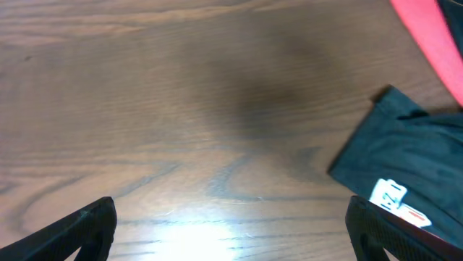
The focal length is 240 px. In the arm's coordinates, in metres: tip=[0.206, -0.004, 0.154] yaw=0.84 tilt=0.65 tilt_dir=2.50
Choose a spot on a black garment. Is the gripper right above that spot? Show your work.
Black garment: pixel (404, 148)
Going straight down, the gripper lands at: (239, 194)
Offset right in the image ≈ 0.178 m
Offset up in the image ≈ 0.050 m
Image right, in the arm's axes = (cos(yaw), sin(yaw)) = (cos(0.84), sin(0.84)) = (0.667, 0.745)
Image up, in the arm's axes = (-sin(yaw), cos(yaw)) = (-0.745, 0.667)
Move = offset right × image right + offset up × image up = 0.178 × (0.667, 0.745) + 0.050 × (-0.745, 0.667) = (0.081, 0.166) m
Goal = tip + move = (0.206, -0.004) + (0.081, 0.166) = (0.287, 0.162) m
Length of the move = √(0.081² + 0.166²) = 0.185 m
Lined up (within 0.02 m)? 0.185 ≥ 0.02, so no
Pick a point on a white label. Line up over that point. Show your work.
White label: pixel (388, 193)
Going straight down, the gripper lands at: (239, 194)
Offset right in the image ≈ 0.155 m
Offset up in the image ≈ 0.003 m
Image right, in the arm's axes = (cos(yaw), sin(yaw)) = (cos(0.84), sin(0.84)) = (0.667, 0.745)
Image up, in the arm's axes = (-sin(yaw), cos(yaw)) = (-0.745, 0.667)
Move = offset right × image right + offset up × image up = 0.155 × (0.667, 0.745) + 0.003 × (-0.745, 0.667) = (0.101, 0.117) m
Goal = tip + move = (0.206, -0.004) + (0.101, 0.117) = (0.307, 0.113) m
Length of the move = √(0.101² + 0.117²) = 0.155 m
Lined up already (within 0.02 m)? 0.155 ≥ 0.02, so no
